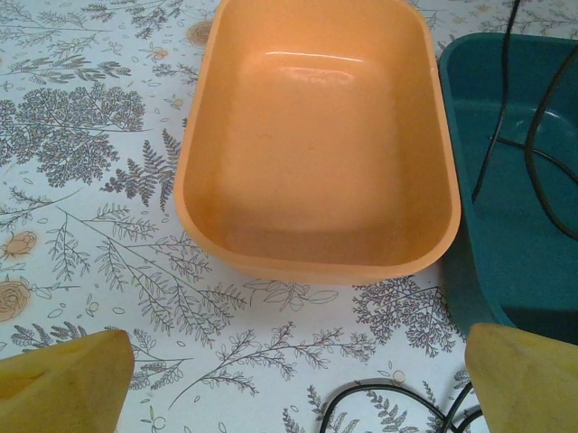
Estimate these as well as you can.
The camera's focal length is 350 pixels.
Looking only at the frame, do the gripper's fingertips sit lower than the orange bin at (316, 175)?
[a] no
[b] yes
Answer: b
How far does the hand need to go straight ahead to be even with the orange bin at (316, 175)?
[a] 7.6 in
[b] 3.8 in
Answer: a
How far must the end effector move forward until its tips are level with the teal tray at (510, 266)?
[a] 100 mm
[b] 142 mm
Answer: b
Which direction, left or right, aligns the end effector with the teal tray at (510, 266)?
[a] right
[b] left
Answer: a
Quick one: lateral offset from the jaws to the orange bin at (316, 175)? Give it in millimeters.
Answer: 17 mm right
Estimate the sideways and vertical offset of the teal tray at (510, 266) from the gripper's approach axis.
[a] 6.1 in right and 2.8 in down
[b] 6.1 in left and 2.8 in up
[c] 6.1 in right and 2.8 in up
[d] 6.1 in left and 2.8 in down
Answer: a
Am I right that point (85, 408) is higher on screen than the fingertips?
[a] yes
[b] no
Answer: b
